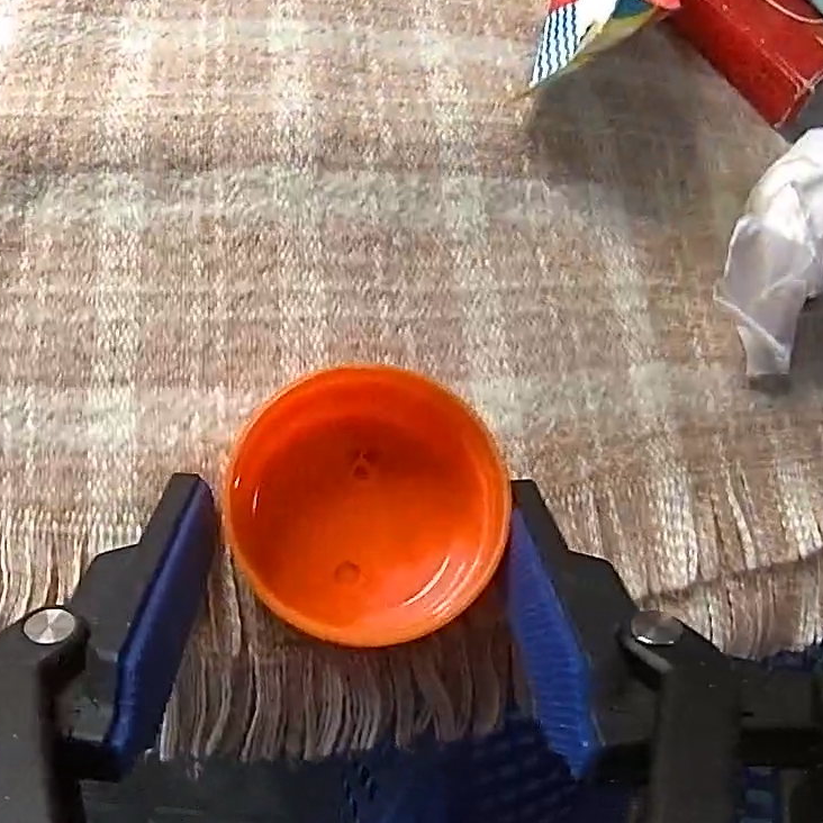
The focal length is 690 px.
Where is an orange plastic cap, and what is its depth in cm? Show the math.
Pixel: (369, 517)
Edge pixels: (291, 383), (442, 627)
Size in the image = √((442 − 291)² + (627 − 383)²) = 287 px
Actual size ≈ 4.8 cm
Depth = focal length × actual size ÷ size in the image = 690 × 4.8 ÷ 287 = 11.5 cm
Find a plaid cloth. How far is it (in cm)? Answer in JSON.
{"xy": [164, 82], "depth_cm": 15.7}
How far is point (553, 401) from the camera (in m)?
0.143
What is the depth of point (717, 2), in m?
0.182
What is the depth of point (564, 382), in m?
0.145
